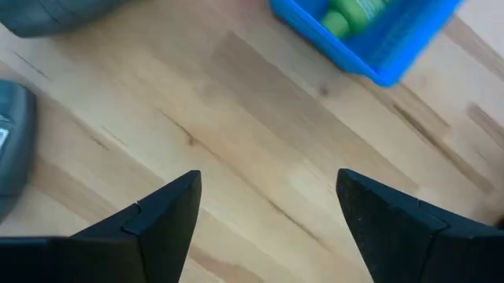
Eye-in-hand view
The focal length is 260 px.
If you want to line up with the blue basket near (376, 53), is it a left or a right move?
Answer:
right
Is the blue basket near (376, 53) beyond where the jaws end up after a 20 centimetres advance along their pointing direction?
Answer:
no
